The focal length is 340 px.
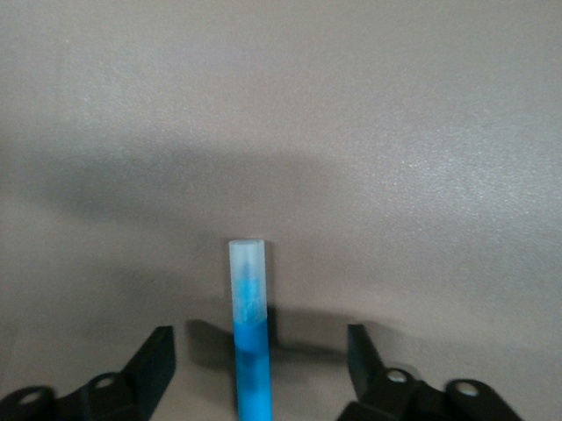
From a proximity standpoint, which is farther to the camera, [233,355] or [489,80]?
[233,355]

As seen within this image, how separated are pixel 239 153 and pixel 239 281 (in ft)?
0.18

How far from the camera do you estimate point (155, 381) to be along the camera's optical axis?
0.427 ft

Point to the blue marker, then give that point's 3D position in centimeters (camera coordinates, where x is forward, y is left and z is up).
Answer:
(248, 342), at (14.3, 1.4, -5.5)

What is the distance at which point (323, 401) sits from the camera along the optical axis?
15.7 centimetres

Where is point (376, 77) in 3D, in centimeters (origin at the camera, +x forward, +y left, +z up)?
(14.0, -3.9, 5.6)

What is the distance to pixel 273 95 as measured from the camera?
0.14m

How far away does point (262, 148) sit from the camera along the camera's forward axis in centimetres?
14.7

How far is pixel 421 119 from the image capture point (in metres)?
0.14

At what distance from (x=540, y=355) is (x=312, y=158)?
131mm

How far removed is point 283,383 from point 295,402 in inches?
0.42

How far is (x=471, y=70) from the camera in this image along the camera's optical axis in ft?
0.45

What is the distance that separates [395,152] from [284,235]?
5.9 cm

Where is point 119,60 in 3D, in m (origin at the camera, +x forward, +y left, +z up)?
(0.148, 0.072, 0.067)

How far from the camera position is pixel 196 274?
0.508 ft

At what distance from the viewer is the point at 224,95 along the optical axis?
14.6cm
